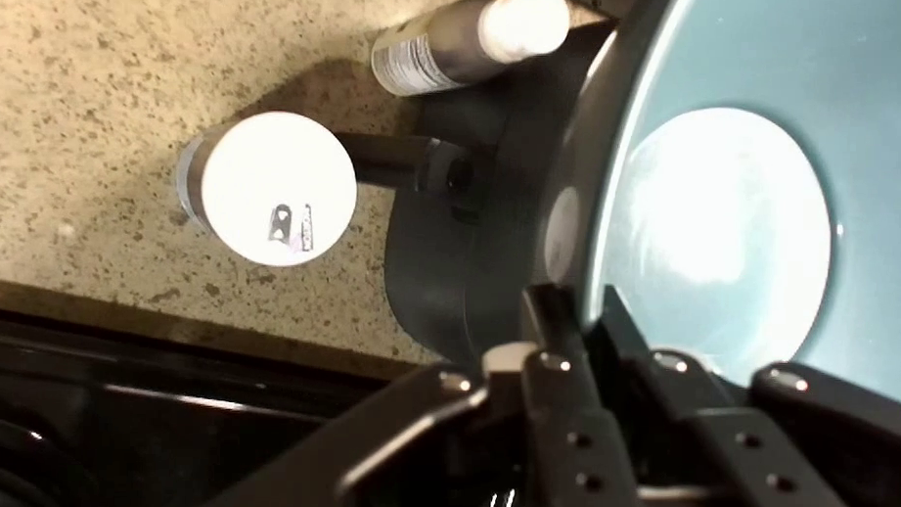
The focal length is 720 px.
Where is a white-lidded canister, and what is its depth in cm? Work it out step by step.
Pixel: (267, 177)
Opposite edges: (224, 242), (316, 122)
Size in the image = √((316 - 224)² + (242 - 122)²) = 151 px
Real size ≈ 8.3 cm
Distance from the camera = focal length · real size / size in the image = 720 · 8.3 / 151 = 39.6 cm
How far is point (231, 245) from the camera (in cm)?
39.0
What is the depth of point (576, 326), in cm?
14.3
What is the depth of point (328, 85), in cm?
53.7
